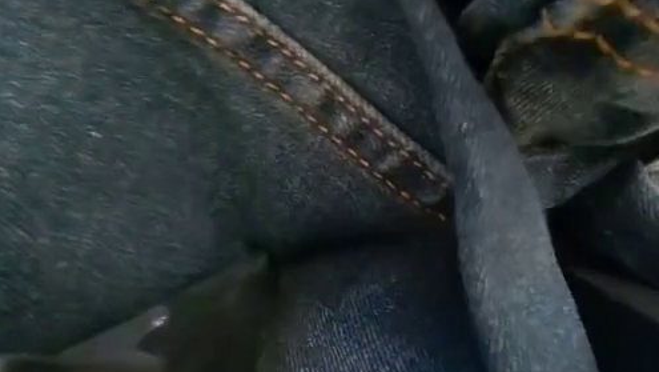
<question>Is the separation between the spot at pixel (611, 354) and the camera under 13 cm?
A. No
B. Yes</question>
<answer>B. Yes</answer>
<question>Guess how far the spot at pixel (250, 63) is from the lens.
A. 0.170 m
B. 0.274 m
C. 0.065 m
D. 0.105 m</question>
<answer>D. 0.105 m</answer>
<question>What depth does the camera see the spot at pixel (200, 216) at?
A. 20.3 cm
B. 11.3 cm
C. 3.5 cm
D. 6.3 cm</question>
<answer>B. 11.3 cm</answer>
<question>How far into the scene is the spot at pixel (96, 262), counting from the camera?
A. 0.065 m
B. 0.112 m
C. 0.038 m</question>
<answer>B. 0.112 m</answer>
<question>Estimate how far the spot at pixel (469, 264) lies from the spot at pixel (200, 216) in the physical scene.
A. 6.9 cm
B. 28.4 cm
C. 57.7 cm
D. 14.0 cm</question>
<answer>A. 6.9 cm</answer>
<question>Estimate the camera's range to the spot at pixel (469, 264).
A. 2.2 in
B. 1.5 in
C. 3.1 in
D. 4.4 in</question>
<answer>C. 3.1 in</answer>
